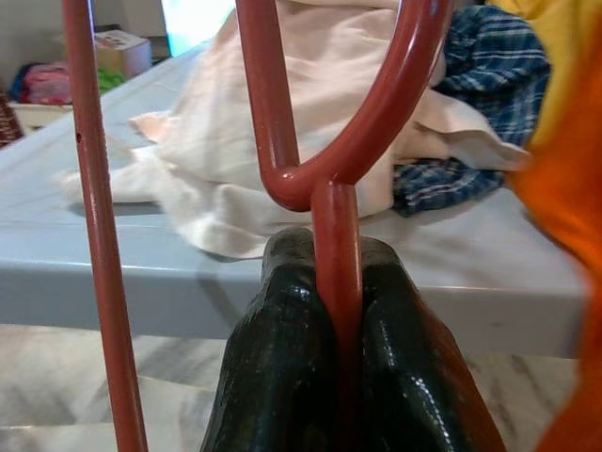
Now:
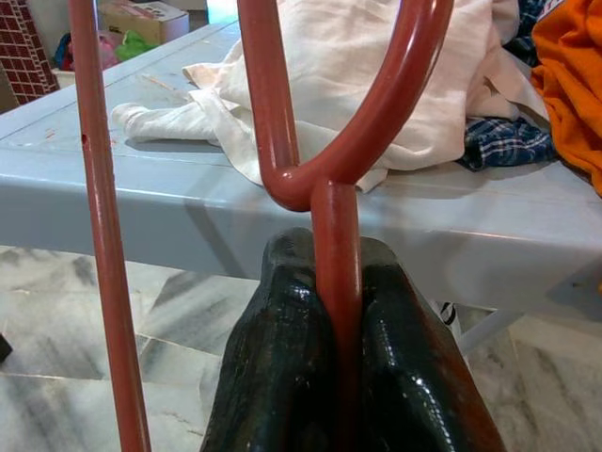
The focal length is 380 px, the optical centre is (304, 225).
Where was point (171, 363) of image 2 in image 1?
[148, 399]
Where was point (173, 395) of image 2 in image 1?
[151, 433]
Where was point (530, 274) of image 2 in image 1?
[459, 316]
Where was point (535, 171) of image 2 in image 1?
[463, 213]
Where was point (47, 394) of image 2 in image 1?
[15, 446]
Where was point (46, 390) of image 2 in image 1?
[14, 442]
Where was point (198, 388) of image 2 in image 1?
[178, 423]
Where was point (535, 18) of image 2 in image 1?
[463, 57]
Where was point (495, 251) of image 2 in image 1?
hidden
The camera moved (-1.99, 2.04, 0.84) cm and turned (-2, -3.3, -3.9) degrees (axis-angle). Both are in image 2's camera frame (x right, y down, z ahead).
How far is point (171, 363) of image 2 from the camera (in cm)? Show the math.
In image 1: (148, 399)
Lens distortion: small
With the camera's turn undone = (148, 399) rotated by (2, 3.3, 3.9) degrees = (165, 370)
Parallax in y = 370 - 363 = 7 px, too small to triangulate
Depth ≈ 93.9 cm
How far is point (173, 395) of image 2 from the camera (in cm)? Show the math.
In image 1: (151, 433)
Lens distortion: small
With the camera's turn undone = (151, 433) rotated by (2, 3.3, 3.9) degrees = (166, 402)
Parallax in x = 166 - 173 = -7 px, too small to triangulate
Depth ≈ 87.2 cm
